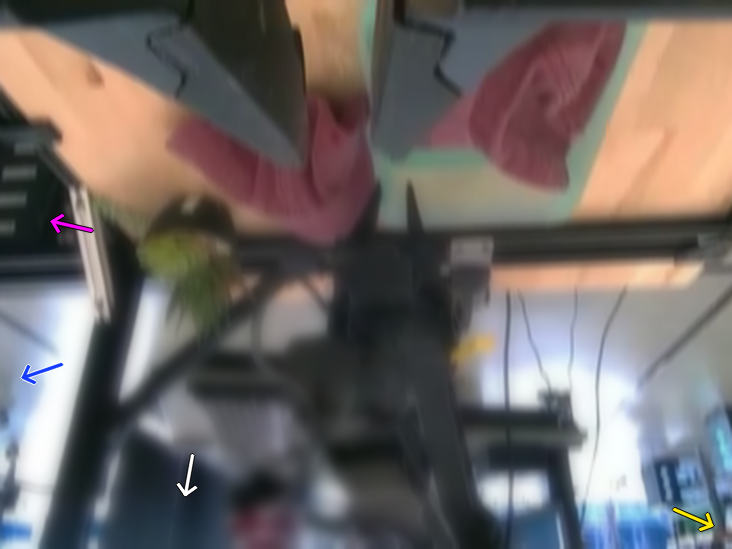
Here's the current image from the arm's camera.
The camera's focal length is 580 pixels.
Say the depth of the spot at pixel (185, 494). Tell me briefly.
About 13.1 feet.
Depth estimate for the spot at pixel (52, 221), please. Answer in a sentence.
I'd estimate 2.5 feet.
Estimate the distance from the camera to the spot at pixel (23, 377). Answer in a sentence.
The depth is 12.2 feet.
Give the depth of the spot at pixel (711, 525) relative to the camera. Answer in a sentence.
The camera is 15.0 feet from the spot at pixel (711, 525).
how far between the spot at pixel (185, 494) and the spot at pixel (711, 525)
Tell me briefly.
Just about 13.5 feet.
